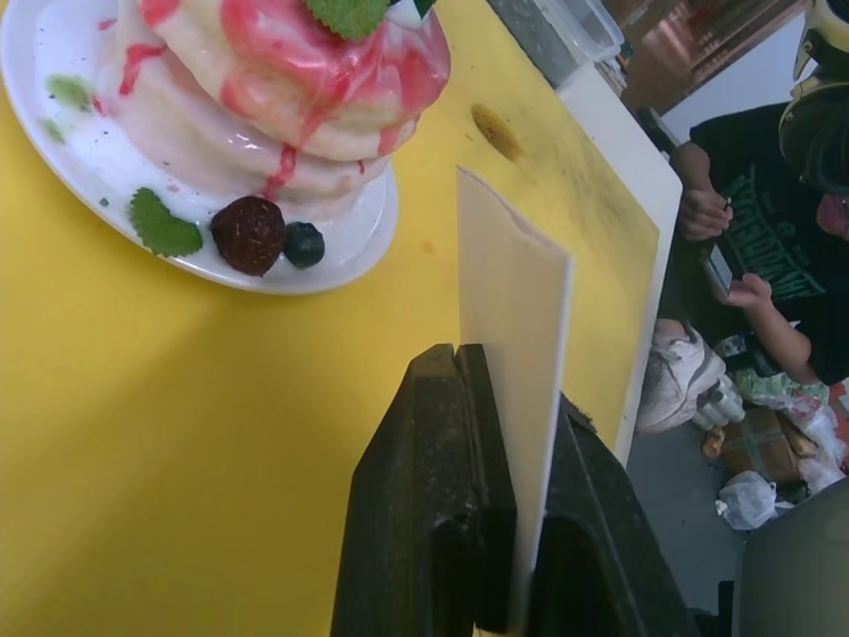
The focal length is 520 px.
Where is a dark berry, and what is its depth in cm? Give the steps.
Position in the image: (305, 242)
Endpoints: (303, 223), (303, 267)
Size in pixels = 267 - 223 = 44 px
True size: about 1.2 cm
Depth = focal length * true size / size in pixels = 520 * 1.2 / 44 = 14.2 cm
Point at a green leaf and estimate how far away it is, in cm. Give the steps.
Position in the image: (166, 235)
Endpoints: (130, 204), (191, 253)
Size in pixels = sqrt((191 - 130)^2 + (253 - 204)^2) = 78 px
True size: about 1.7 cm
Depth = focal length * true size / size in pixels = 520 * 1.7 / 78 = 11.3 cm
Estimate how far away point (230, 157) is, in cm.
12.1
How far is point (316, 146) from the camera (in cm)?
12.3
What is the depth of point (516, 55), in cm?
37.9
